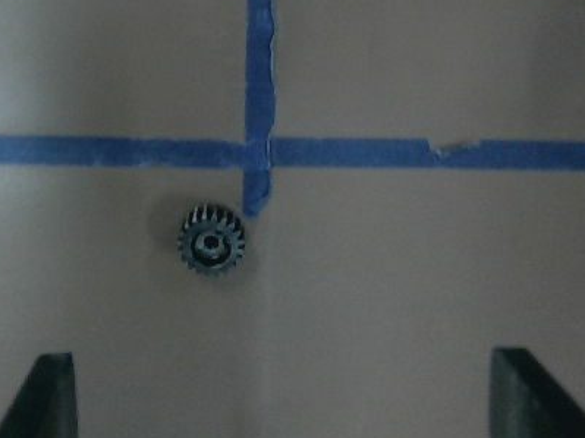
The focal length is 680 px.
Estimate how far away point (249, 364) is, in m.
0.24
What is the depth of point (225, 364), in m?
0.24
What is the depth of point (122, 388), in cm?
23.9
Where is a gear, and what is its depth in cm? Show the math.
Position in the image: (213, 242)
Opposite edges: (203, 274), (222, 206)
Size in the image = √((222 − 203)² + (274 − 206)²) = 71 px
Physical size ≈ 2.2 cm
Depth = focal length × physical size ÷ size in the image = 680 × 2.2 ÷ 71 = 21.1 cm
